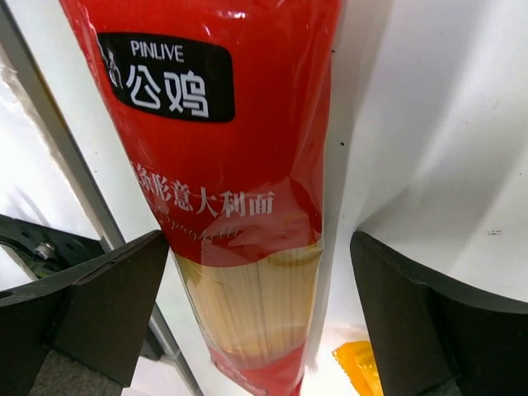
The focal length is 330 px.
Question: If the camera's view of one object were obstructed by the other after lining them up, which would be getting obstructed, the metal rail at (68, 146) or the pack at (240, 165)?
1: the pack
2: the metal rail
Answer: 2

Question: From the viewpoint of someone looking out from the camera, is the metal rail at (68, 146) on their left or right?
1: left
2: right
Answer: 1

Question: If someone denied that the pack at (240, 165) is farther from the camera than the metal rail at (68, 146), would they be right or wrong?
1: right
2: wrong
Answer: 1

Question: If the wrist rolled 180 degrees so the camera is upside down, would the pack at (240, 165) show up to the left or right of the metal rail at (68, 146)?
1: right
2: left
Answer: 2

